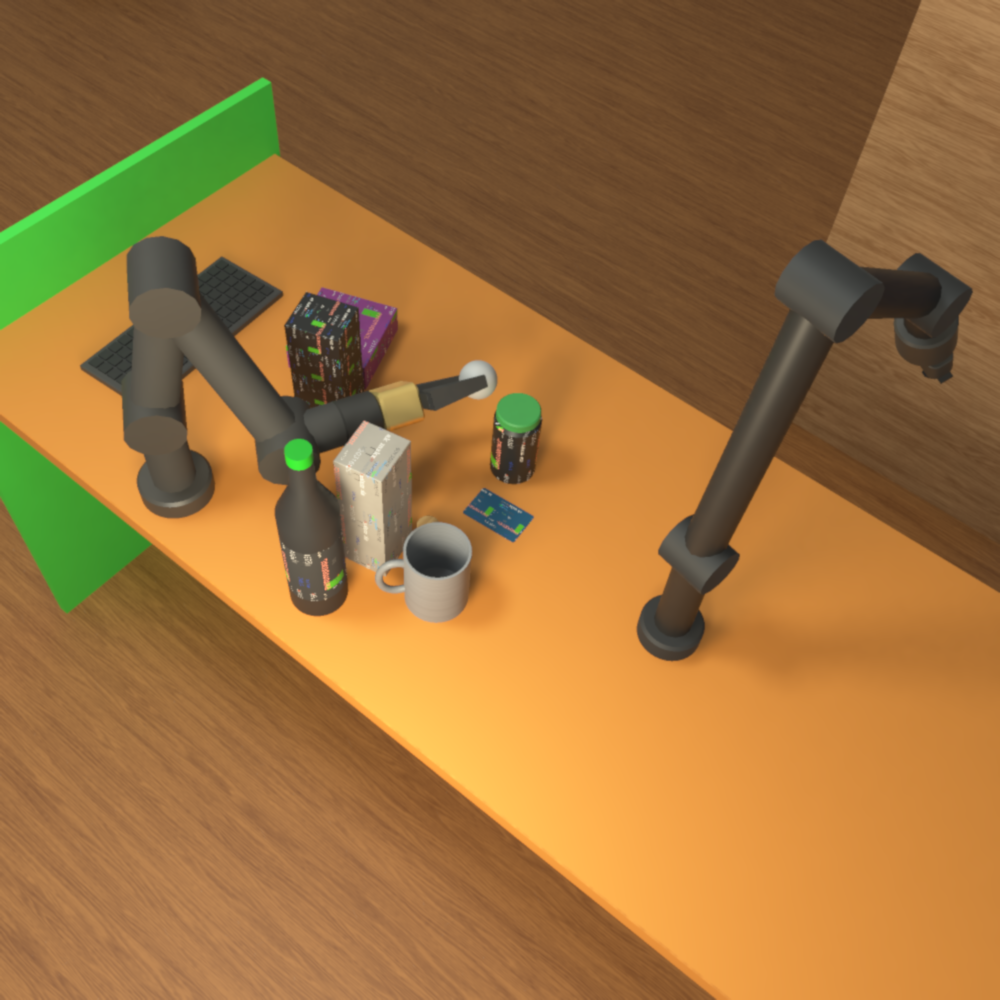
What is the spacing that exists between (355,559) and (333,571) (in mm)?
113

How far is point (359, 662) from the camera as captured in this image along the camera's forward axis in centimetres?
137.4

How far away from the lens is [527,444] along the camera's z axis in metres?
1.473

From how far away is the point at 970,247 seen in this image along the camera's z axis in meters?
2.018

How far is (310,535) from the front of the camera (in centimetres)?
125.7

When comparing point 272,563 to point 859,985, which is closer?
point 859,985

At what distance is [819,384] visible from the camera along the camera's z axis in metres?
2.470

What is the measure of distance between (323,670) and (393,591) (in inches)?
5.23

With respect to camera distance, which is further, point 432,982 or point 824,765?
point 432,982

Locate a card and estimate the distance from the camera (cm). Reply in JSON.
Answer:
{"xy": [498, 515], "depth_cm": 151.6}

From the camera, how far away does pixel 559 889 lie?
194.0cm

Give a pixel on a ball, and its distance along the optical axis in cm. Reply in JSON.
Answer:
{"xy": [478, 371], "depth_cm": 144.0}

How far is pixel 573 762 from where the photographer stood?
1.315 metres

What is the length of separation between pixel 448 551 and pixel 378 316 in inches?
17.13

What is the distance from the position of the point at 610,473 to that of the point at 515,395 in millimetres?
199

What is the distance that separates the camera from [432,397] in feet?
4.537

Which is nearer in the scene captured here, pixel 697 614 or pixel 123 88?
pixel 697 614

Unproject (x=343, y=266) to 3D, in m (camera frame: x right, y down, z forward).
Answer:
(-0.256, -0.382, 1.784)

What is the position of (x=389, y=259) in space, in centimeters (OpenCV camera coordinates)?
(-18.2, -39.7, 180.0)
